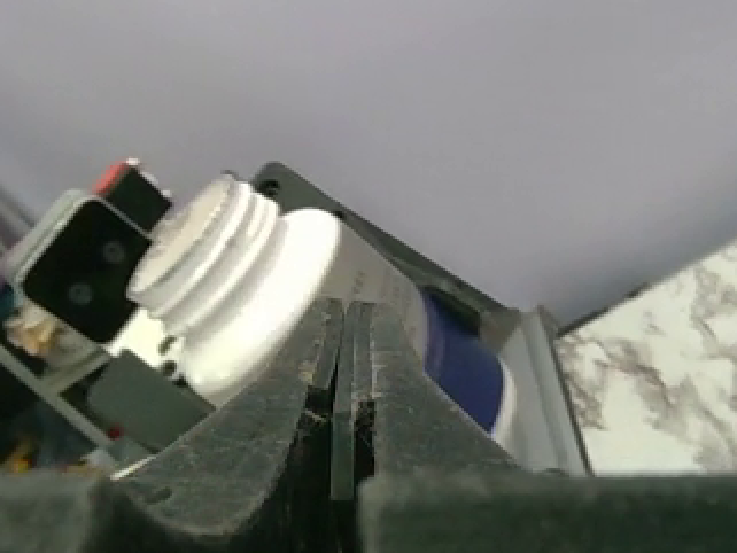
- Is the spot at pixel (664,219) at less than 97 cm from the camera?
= yes
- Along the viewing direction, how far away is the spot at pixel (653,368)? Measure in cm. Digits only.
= 68.4
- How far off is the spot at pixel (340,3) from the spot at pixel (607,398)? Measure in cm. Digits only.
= 35.7
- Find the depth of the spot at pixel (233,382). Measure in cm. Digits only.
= 19.4
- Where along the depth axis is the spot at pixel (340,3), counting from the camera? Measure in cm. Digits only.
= 64.4
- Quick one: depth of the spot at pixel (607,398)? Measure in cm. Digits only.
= 69.4
